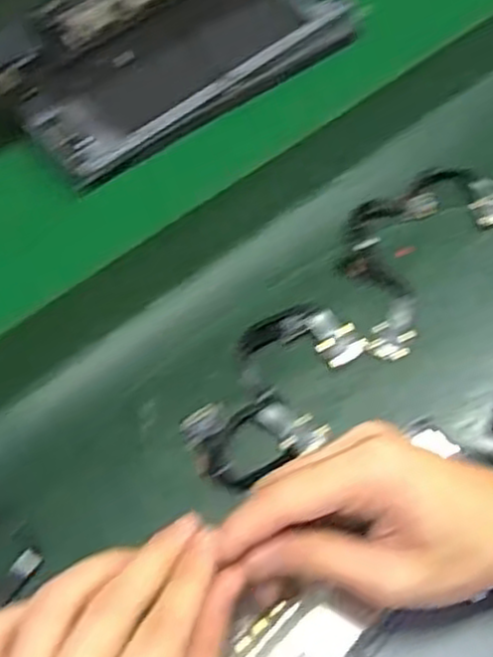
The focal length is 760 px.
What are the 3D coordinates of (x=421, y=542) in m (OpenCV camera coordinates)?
(0.071, 0.087, 0.302)

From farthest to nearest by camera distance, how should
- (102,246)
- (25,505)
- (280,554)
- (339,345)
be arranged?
(102,246)
(339,345)
(25,505)
(280,554)

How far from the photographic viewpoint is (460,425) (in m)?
0.435

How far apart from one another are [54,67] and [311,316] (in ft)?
0.888

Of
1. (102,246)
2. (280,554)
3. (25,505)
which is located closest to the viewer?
(280,554)

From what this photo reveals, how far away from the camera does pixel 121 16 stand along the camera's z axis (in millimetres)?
592

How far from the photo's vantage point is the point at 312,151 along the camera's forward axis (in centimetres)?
55.8

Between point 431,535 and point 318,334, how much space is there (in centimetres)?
17.8

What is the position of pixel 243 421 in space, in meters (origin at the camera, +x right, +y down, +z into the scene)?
(-0.001, 0.053, 0.434)

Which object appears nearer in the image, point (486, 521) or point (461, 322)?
point (486, 521)

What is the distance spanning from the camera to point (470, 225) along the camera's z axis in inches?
19.31

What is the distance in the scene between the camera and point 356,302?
0.472 m

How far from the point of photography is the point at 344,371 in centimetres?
45.0

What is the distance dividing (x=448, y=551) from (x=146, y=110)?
37.8cm

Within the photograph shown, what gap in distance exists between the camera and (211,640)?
11.52 inches

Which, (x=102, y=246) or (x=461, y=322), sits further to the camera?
(x=102, y=246)

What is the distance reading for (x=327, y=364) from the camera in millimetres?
452

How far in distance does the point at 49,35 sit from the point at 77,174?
14.1 centimetres

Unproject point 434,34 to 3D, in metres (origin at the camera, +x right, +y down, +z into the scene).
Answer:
(0.194, -0.301, 0.776)

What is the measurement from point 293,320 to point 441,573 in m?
0.198

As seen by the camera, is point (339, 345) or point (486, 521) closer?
point (486, 521)

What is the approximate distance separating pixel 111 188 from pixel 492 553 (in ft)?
1.488

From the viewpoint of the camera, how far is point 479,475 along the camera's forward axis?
32.0cm
